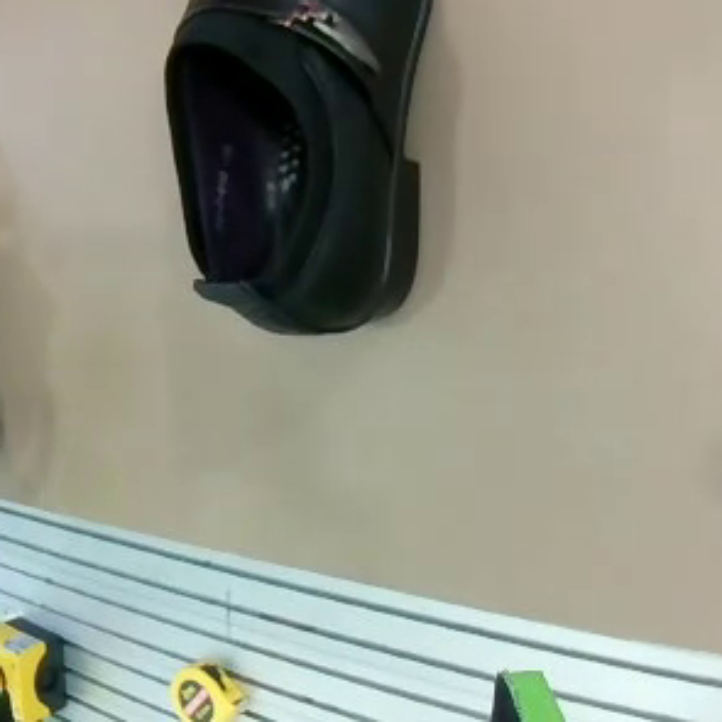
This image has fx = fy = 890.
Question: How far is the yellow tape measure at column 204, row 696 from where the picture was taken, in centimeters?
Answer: 70.2 cm

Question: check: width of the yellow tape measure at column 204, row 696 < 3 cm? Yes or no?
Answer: no

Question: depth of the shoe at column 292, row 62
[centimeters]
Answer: 31.4 cm

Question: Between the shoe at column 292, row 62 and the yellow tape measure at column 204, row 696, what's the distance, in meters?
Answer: 0.524 m

